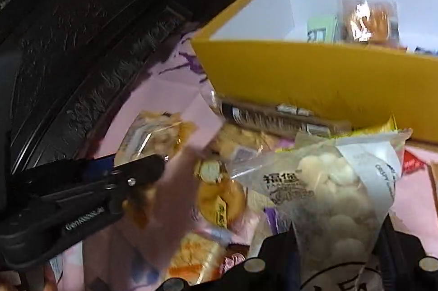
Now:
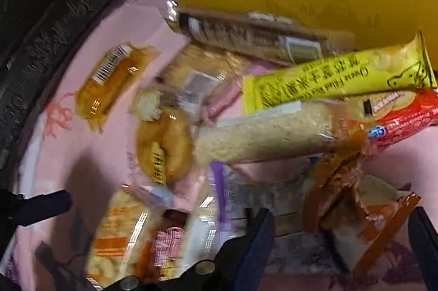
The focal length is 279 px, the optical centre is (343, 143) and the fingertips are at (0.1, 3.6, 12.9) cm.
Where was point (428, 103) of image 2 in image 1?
[401, 160]
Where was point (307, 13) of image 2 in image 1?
[318, 106]
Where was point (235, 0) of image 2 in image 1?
[262, 93]
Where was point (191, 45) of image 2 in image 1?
[228, 124]
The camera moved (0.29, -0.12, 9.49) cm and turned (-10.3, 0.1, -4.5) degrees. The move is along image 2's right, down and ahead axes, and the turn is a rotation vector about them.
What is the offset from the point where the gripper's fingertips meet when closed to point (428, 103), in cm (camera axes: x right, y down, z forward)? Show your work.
Same point in image 1: (401, 160)
Lens distortion: too large to triangulate
Depth ≈ 16.1 cm
Right of the camera ≈ 5.1 cm
Down from the camera ≈ -2.4 cm
From the fingertips = (right, down, depth) - fingertips = (5.1, -2.4, 16.1) - (0.1, 3.6, 12.9) = (5.0, -6.0, 3.2) cm
Is that point where the fingertips would close? no
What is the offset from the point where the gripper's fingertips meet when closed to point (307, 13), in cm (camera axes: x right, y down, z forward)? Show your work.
Same point in image 1: (318, 106)
Lens distortion: too large to triangulate
Depth ≈ 17.5 cm
Right of the camera ≈ -2.4 cm
Down from the camera ≈ -8.9 cm
From the fingertips = (right, down, depth) - fingertips = (-2.4, -8.9, 17.5) - (0.1, 3.6, 12.9) = (-2.5, -12.5, 4.6) cm
Is that point where the fingertips would close? no
